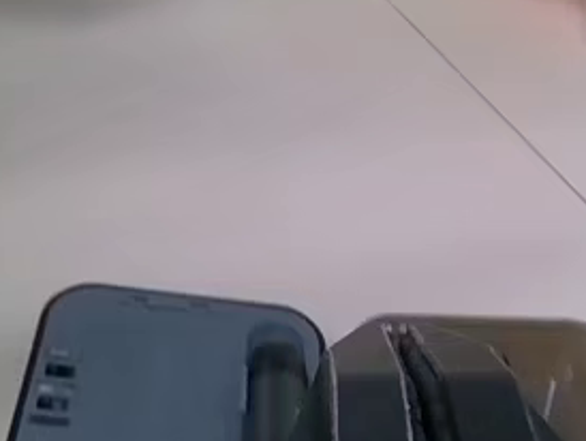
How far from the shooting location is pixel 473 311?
0.284 metres

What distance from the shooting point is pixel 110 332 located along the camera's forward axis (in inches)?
8.82

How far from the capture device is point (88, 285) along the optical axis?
0.233 m

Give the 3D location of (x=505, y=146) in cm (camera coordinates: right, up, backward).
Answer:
(9.2, 3.1, -37.0)

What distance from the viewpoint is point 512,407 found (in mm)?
70

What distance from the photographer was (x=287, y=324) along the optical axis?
0.783 feet

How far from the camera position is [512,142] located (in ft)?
1.229

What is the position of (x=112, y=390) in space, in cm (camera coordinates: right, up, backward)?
(-4.6, -4.3, -21.1)

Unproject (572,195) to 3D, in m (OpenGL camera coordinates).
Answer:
(0.116, 0.010, -0.353)

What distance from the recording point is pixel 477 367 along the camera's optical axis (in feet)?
0.243

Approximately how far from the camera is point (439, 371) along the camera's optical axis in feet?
0.240

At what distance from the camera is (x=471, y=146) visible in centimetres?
36.5
